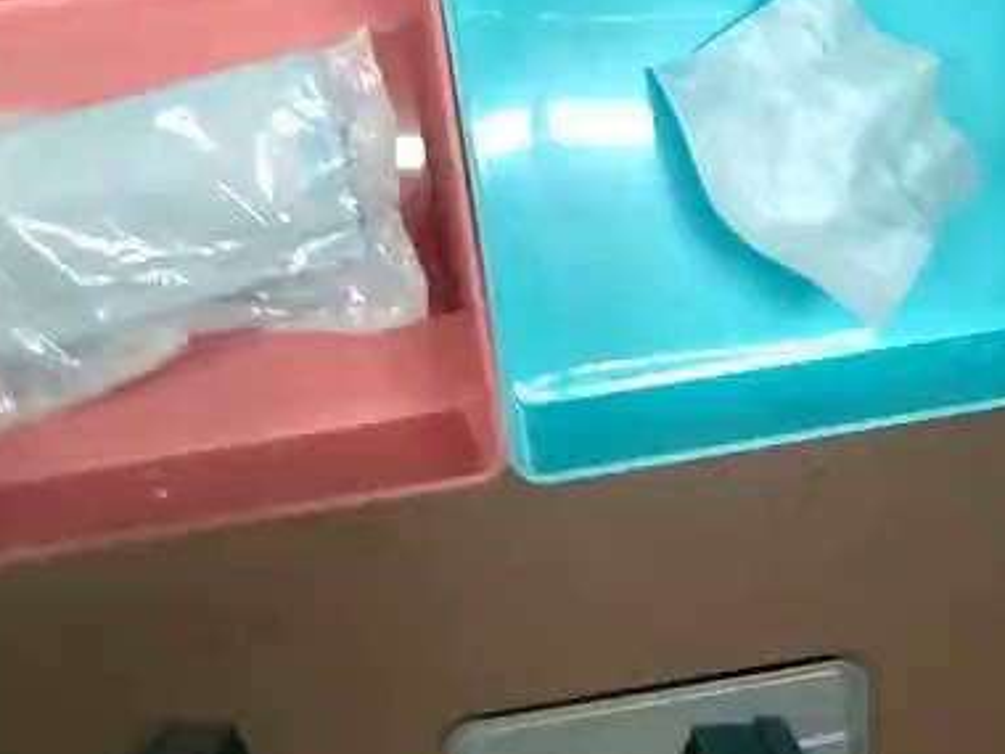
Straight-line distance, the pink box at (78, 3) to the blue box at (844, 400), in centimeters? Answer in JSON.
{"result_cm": 39.2}
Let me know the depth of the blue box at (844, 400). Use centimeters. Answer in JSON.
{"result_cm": 47.2}
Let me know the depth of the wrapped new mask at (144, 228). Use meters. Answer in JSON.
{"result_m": 0.446}
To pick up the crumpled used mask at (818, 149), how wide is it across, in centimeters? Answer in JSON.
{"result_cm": 14.0}
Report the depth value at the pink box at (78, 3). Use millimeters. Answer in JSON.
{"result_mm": 457}
